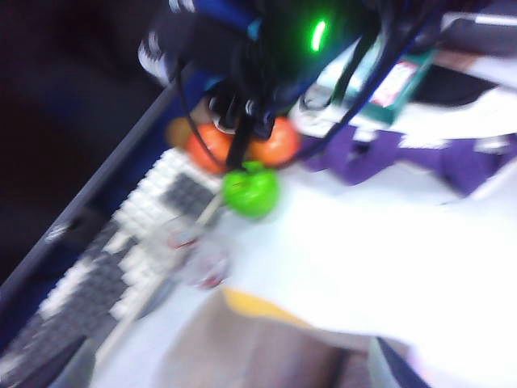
The approach-axis offset between the TCP and the blurred green apple seen at (252,190) is 36.6 centimeters.
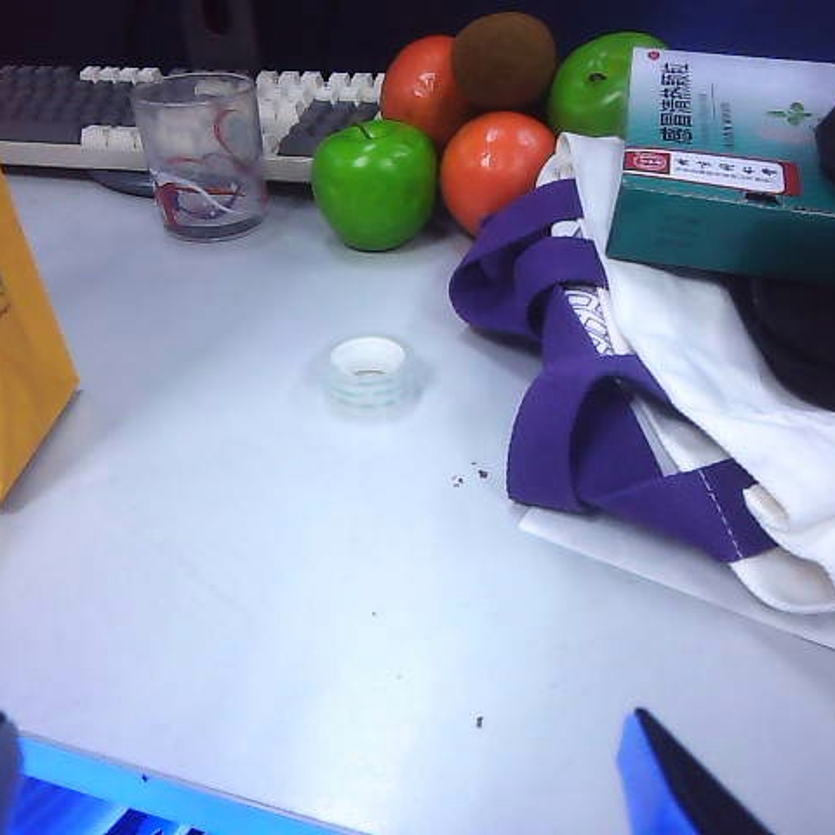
The approach-axis offset between the TCP and the green apple seen at (376,181) is 41.2 centimeters.
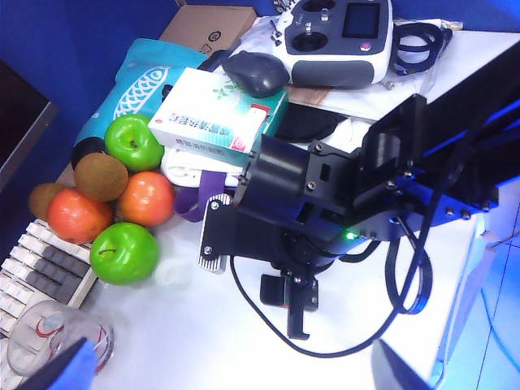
The approach-axis offset between the TCP and the green apple seen at (123,253) is 29.7 centimeters.
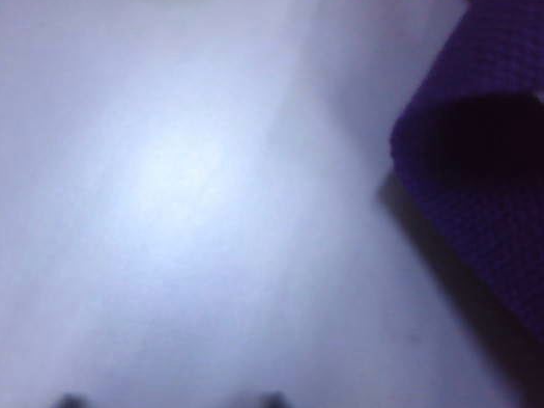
The approach-axis offset between the TCP and the purple strap seen at (487,157) is 2.5 centimeters.
